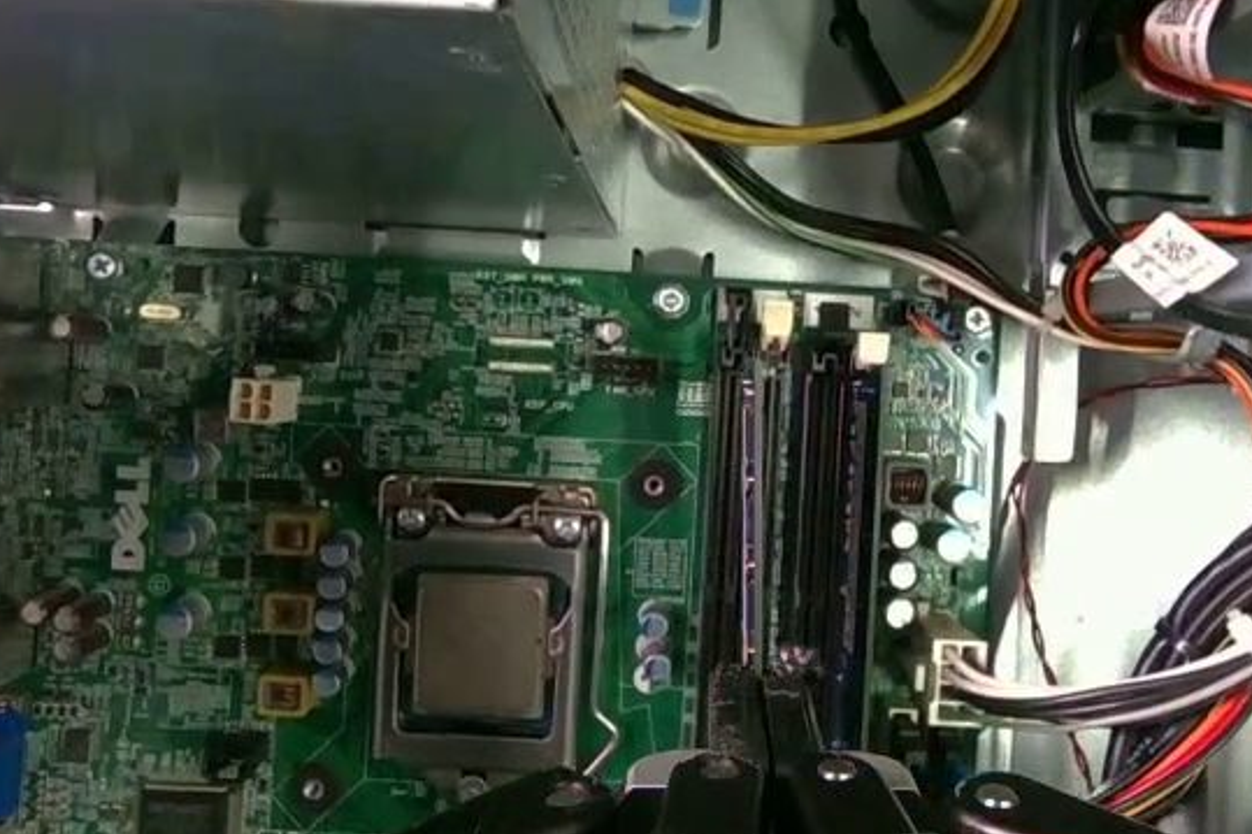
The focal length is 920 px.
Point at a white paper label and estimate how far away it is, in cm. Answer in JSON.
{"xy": [1167, 261], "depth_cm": 14.8}
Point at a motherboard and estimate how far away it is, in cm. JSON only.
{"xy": [347, 542], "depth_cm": 20.9}
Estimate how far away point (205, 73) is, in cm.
9.9
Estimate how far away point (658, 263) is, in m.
0.226
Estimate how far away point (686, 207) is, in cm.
22.7
